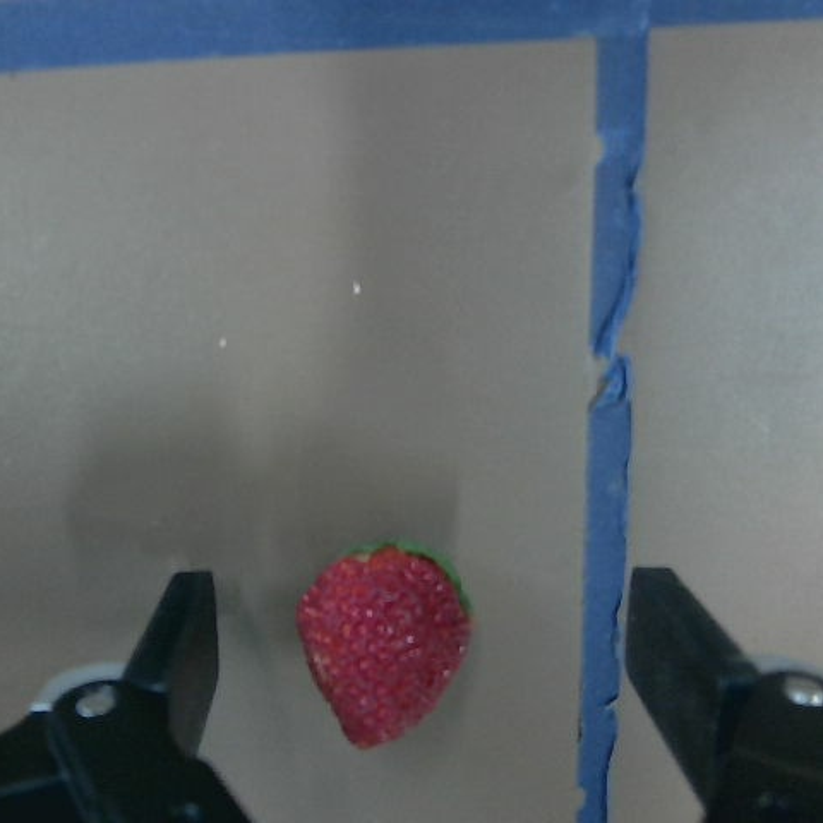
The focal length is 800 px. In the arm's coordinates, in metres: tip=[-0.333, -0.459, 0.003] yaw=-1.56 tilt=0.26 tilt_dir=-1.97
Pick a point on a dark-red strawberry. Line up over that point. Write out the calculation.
Dark-red strawberry: at (386, 618)
Going straight down, the gripper lands at: (421, 603)
Error right in the picture ≈ -0.011 m
Error up in the picture ≈ 0.007 m
Picture right, in the arm's axes = (cos(yaw), sin(yaw)) = (cos(-1.56), sin(-1.56)) = (0.011, -1.000)
Picture up, in the arm's axes = (-sin(yaw), cos(yaw)) = (1.000, 0.011)
Move = error right × picture right + error up × picture up = -0.011 × (0.011, -1.000) + 0.007 × (1.000, 0.011) = (0.007, 0.011) m
Goal = tip + move = (-0.333, -0.459) + (0.007, 0.011) = (-0.326, -0.448) m
Distance to move = √(0.007² + 0.011²) = 0.013 m
Already lined up (within 0.02 m)? 0.013 < 0.02, so yes
